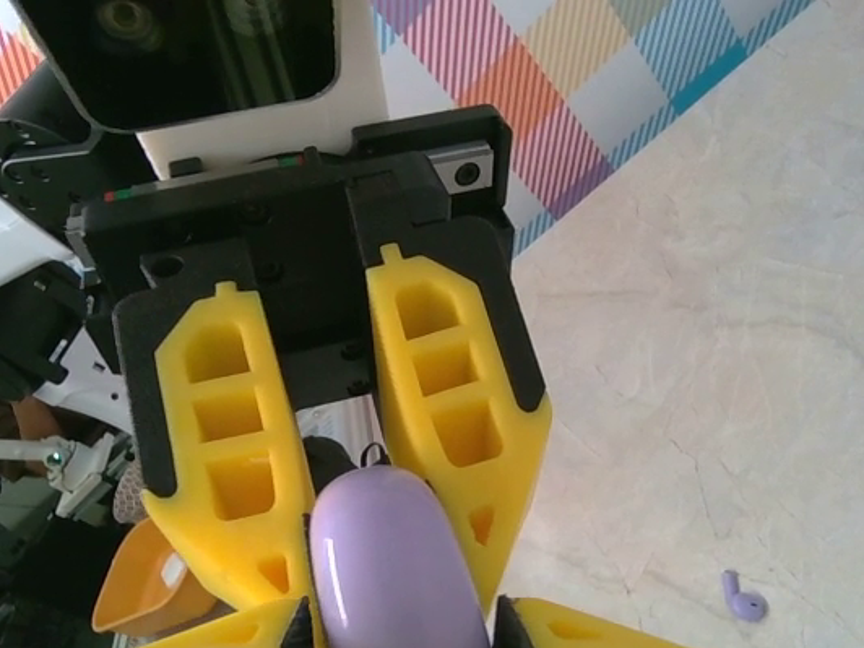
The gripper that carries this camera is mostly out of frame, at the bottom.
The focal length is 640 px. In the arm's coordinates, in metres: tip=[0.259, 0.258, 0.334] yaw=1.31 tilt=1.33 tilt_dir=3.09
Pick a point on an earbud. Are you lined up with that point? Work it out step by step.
Earbud: at (747, 608)
Where the gripper would land if it went straight down: (402, 632)
Gap right in the image ~ -0.015 m (as if seen from straight overhead; perspective puts the point's pixel right of the landing spot)
Gap up in the image ~ 0.131 m
Image right, in the arm's axes = (cos(yaw), sin(yaw)) = (cos(1.31), sin(1.31)) = (0.258, 0.966)
Image up, in the arm's axes = (-sin(yaw), cos(yaw)) = (-0.966, 0.258)
Move = gap right * image right + gap up * image up = -0.015 * (0.258, 0.966) + 0.131 * (-0.966, 0.258) = (-0.130, 0.019) m
Goal = tip + move = (0.259, 0.258) + (-0.130, 0.019) = (0.129, 0.277) m
Distance to move = sqrt((-0.130)**2 + 0.019**2) = 0.131 m
Lined up (within 0.02 m)? 0.131 >= 0.02, so no
